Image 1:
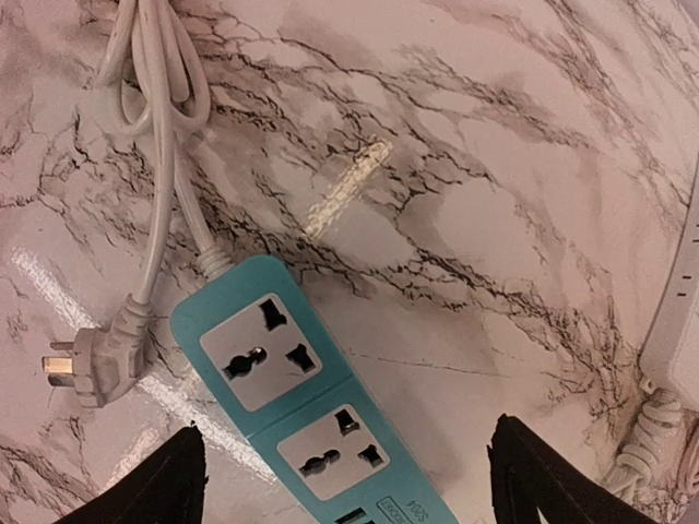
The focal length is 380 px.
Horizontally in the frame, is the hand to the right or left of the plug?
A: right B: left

A

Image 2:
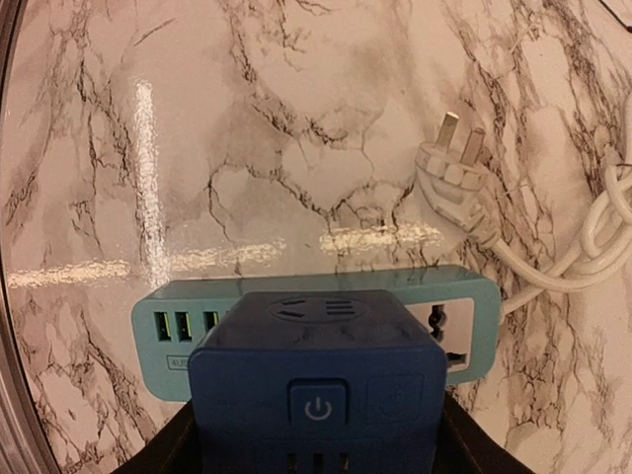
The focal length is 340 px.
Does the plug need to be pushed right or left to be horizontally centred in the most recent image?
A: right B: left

B

